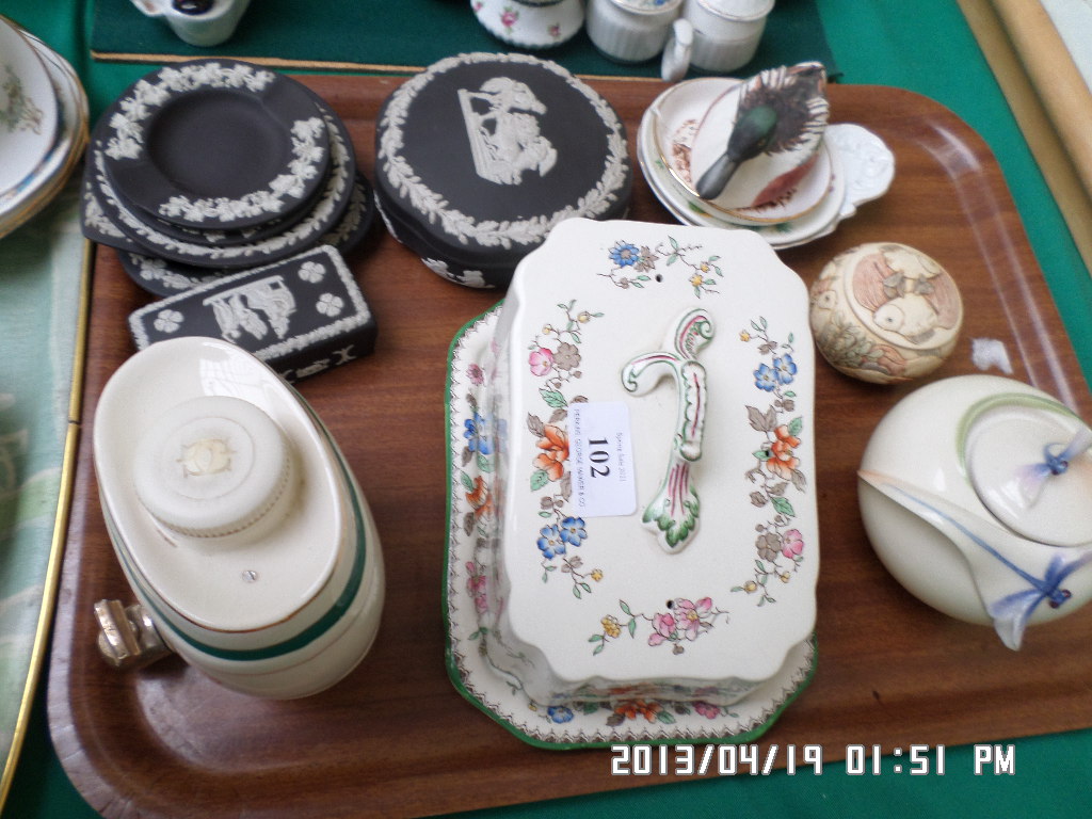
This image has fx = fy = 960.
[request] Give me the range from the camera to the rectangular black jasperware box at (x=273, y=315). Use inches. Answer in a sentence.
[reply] From where the picture was taken, the rectangular black jasperware box at (x=273, y=315) is about 16.6 inches away.
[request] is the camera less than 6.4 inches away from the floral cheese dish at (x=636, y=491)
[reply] No
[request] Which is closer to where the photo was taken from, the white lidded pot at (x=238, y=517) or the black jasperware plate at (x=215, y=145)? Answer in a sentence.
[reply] Weighing the white lidded pot at (x=238, y=517) against the black jasperware plate at (x=215, y=145) for camera distance, the nearer is the white lidded pot.
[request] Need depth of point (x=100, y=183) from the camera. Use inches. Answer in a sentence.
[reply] The depth of point (x=100, y=183) is 17.0 inches.
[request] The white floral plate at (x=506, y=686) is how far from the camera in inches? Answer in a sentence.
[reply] The distance between the lens and the white floral plate at (x=506, y=686) is 15.7 inches.
